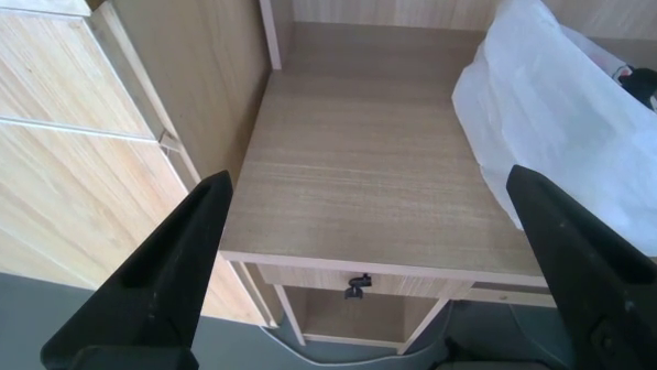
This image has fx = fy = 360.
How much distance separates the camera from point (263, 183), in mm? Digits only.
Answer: 437
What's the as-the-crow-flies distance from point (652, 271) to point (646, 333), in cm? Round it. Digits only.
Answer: 2
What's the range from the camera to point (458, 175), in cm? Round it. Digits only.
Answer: 45
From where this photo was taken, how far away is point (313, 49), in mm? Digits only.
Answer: 596
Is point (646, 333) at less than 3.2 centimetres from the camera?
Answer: No
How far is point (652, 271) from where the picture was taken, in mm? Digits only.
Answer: 79
